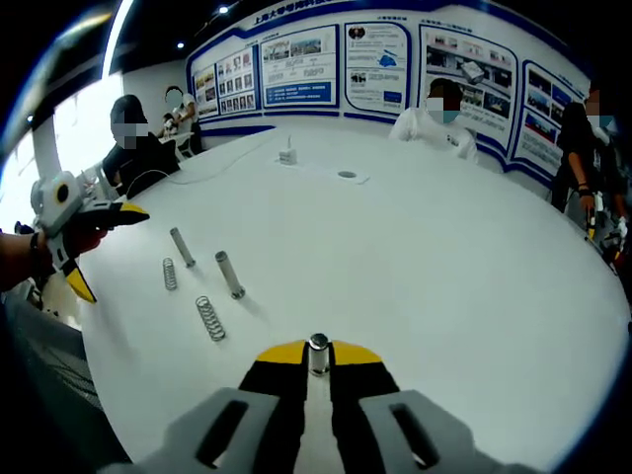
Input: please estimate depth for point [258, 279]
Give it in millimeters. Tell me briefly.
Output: The z-distance from the camera to point [258, 279] is 227 mm.
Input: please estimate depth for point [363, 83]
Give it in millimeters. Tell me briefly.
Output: The z-distance from the camera to point [363, 83] is 1631 mm.
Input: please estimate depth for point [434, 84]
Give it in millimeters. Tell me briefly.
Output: The z-distance from the camera to point [434, 84] is 778 mm.
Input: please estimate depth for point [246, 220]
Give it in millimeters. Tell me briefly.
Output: The z-distance from the camera to point [246, 220] is 320 mm.
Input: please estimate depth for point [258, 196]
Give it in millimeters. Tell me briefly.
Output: The z-distance from the camera to point [258, 196] is 384 mm.
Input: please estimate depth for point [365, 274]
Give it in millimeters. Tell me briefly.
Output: The z-distance from the camera to point [365, 274] is 232 mm.
